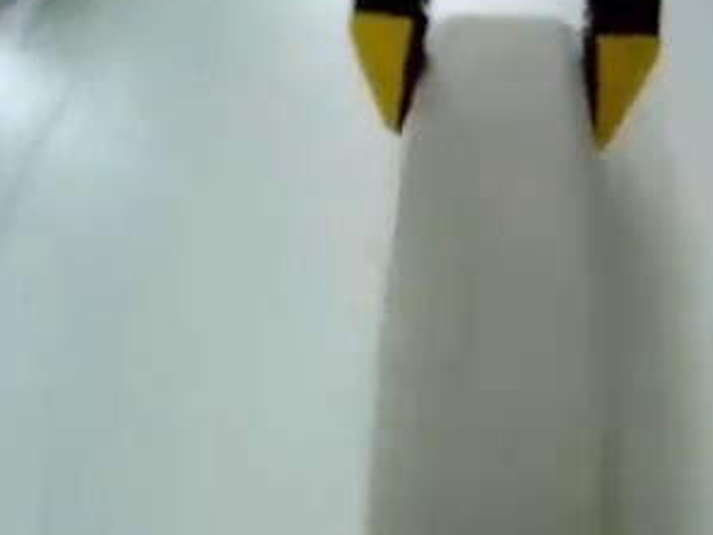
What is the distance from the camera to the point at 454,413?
0.10 metres

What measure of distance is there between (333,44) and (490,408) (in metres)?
0.21

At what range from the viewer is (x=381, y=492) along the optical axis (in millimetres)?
96

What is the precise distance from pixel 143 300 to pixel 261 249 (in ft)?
0.18

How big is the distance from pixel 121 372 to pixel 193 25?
24.9 centimetres

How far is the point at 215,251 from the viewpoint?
0.19 metres

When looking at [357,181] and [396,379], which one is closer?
[396,379]

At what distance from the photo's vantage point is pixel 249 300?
175 mm

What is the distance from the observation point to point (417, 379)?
104 millimetres

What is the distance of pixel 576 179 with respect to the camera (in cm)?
12.1

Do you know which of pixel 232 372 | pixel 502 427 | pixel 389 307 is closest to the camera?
pixel 502 427

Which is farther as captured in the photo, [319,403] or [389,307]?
[319,403]

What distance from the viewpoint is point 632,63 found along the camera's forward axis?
133 mm

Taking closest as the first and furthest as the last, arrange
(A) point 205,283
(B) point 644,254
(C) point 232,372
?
(B) point 644,254 < (C) point 232,372 < (A) point 205,283

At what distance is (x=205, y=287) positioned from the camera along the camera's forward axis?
184 millimetres

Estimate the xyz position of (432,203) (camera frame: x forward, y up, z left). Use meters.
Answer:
(0.126, 0.016, -0.018)

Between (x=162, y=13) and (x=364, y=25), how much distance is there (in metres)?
0.29

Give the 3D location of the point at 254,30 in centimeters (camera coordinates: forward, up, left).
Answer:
(28.0, 14.4, 6.9)

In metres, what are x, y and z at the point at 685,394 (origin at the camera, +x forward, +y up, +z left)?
(0.117, -0.033, -0.092)

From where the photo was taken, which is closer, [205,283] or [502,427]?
[502,427]

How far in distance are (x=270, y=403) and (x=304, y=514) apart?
36 millimetres

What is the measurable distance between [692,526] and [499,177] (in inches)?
4.24

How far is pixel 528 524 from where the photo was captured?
8.4 cm
